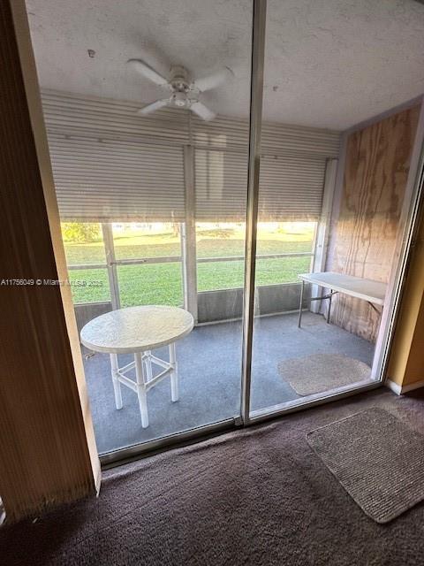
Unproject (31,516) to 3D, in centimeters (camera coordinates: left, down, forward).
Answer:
(86, 110, 106)

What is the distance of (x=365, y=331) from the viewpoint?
2670mm

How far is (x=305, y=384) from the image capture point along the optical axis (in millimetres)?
1943

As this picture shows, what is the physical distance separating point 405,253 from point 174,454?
210cm

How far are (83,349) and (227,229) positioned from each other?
1.46 meters

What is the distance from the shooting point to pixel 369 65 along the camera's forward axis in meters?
1.71

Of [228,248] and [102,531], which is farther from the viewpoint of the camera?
[228,248]

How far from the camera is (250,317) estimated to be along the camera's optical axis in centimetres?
140

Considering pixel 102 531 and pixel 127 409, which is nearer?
pixel 102 531

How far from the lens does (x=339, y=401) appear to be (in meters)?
1.77

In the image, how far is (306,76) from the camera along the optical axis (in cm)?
180

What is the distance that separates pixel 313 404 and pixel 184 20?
2660 mm

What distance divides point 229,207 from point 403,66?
1.64m

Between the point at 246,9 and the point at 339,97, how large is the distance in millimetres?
1319

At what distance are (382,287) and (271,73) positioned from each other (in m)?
2.19

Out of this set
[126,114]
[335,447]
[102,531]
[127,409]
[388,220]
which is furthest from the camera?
[388,220]

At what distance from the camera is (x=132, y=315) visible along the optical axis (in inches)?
64.2

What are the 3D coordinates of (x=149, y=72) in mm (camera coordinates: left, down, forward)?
(443, -1499, 1597)

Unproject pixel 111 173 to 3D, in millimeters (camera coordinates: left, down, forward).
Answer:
(901, -980, 2016)

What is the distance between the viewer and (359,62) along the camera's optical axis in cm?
167

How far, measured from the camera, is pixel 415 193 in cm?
157

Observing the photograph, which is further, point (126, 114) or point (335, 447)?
point (126, 114)

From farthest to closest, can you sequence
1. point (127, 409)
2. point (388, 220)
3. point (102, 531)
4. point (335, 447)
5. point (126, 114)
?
1. point (388, 220)
2. point (126, 114)
3. point (127, 409)
4. point (335, 447)
5. point (102, 531)
